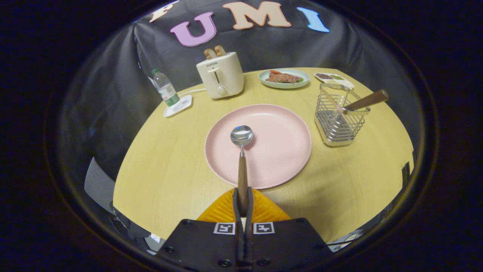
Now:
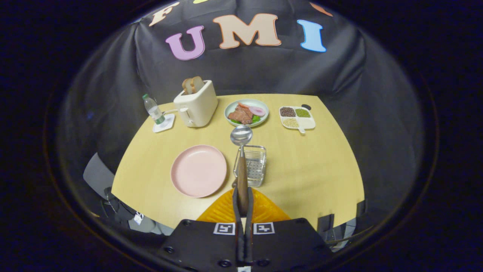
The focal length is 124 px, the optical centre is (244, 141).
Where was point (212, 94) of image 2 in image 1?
[239, 65]
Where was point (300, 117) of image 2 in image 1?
[338, 80]
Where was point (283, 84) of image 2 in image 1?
[303, 59]
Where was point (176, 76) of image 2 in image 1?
[184, 62]
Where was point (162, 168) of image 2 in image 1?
[183, 154]
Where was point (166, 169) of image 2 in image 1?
[191, 154]
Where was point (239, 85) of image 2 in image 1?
[258, 63]
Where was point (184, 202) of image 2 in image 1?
hidden
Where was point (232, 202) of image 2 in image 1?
on the gripper
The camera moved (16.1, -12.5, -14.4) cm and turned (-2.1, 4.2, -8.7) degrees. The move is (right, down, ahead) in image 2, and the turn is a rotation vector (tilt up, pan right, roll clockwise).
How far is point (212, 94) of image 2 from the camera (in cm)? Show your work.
Match in image 1: (239, 65)
Lens distortion: too large to triangulate
Estimated depth ≈ 56.2 cm
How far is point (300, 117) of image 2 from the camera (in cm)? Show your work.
Match in image 1: (338, 80)
Lens distortion: too large to triangulate
Estimated depth ≈ 51.8 cm
